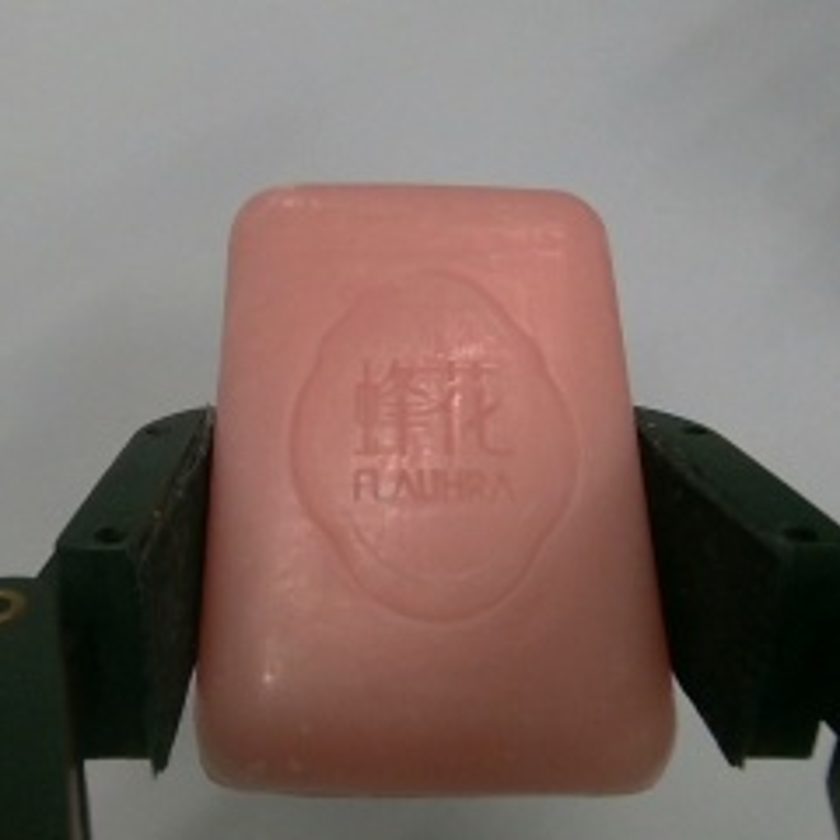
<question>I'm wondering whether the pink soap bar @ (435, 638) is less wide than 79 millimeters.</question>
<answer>yes</answer>
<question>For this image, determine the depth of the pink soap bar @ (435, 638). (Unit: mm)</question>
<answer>approx. 76 millimeters</answer>
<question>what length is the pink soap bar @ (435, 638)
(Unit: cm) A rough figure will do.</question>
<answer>approx. 7 centimeters</answer>
